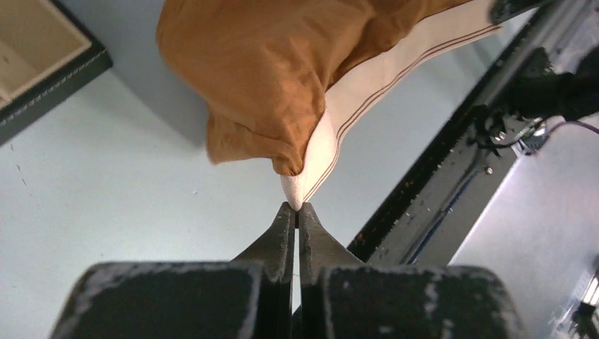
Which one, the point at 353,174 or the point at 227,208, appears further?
the point at 353,174

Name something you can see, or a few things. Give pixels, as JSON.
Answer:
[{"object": "rust-brown underwear", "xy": [282, 63]}]

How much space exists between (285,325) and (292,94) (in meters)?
0.12

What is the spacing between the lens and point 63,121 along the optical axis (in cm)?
23.7

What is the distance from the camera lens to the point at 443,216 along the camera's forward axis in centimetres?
42.8

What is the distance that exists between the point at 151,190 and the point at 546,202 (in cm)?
64.0

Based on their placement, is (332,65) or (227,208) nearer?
(332,65)

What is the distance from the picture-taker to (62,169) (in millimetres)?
238

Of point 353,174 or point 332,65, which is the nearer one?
point 332,65

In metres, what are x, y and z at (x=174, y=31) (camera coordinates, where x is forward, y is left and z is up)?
(0.234, 0.099, 0.107)

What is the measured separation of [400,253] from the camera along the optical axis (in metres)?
0.40

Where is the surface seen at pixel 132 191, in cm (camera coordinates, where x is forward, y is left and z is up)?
(26.0, 14.6, -1.9)

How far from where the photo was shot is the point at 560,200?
0.57m

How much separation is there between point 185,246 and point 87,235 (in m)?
0.08

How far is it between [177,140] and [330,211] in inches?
7.07

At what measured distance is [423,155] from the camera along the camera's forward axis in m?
0.41

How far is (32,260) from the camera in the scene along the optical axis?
0.23 meters

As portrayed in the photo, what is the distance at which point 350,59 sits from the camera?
0.721 feet
